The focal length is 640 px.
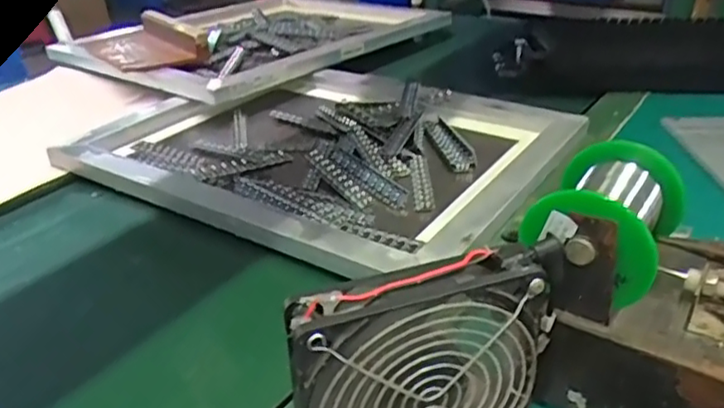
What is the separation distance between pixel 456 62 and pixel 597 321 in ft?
2.537

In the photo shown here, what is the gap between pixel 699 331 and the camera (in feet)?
1.092

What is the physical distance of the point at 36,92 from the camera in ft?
3.038

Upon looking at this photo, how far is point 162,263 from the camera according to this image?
53.3 centimetres

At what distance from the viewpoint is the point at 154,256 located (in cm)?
54.2

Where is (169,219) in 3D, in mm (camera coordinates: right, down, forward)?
(-178, 14, 591)

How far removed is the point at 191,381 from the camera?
42.1cm

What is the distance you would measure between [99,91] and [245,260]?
49.0 cm

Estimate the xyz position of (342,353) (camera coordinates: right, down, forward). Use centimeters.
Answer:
(-0.8, 6.4, 27.2)

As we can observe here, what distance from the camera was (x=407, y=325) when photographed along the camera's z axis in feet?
0.902

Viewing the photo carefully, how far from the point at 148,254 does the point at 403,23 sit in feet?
2.417

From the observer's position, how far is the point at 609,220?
31.1 centimetres

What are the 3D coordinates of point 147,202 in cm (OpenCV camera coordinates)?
(-20.6, -0.1, 61.3)

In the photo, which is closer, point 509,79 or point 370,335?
point 370,335

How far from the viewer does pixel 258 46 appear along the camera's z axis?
94.6 cm

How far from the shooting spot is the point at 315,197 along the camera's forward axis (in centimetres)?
59.2

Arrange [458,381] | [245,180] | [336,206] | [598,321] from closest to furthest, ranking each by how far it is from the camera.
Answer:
1. [458,381]
2. [598,321]
3. [336,206]
4. [245,180]

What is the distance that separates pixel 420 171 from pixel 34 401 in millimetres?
393

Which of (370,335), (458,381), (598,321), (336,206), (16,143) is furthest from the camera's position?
(16,143)

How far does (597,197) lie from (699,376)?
0.334ft

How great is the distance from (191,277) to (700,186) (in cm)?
52.0

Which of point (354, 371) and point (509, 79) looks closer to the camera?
point (354, 371)

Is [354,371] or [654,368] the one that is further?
[654,368]
